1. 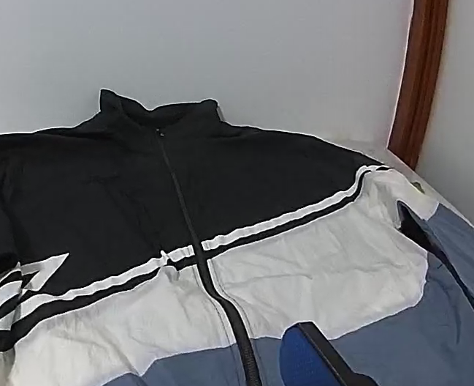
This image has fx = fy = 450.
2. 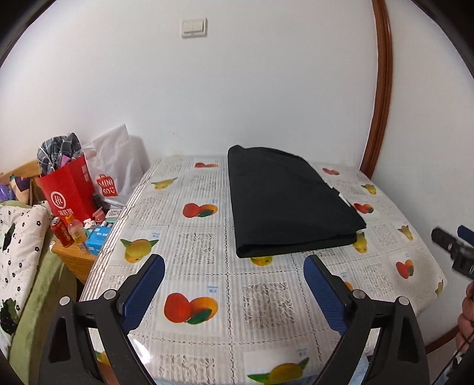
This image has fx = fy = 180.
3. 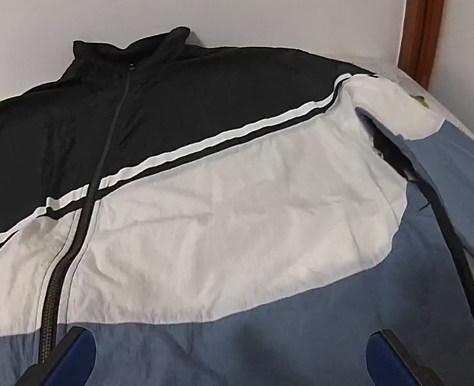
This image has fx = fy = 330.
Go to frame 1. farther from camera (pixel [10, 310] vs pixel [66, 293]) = pixel [66, 293]
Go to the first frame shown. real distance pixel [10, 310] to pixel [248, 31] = 57.3 cm
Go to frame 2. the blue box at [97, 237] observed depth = 46.0 cm
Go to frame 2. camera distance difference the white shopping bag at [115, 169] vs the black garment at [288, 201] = 19.3 cm
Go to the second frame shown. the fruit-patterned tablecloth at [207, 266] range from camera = 29.9 cm
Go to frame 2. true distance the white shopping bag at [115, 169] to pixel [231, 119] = 46.2 cm
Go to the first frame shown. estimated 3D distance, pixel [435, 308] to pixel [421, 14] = 58.1 cm
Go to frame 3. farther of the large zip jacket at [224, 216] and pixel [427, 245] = the large zip jacket at [224, 216]
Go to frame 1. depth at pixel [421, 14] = 78.5 cm
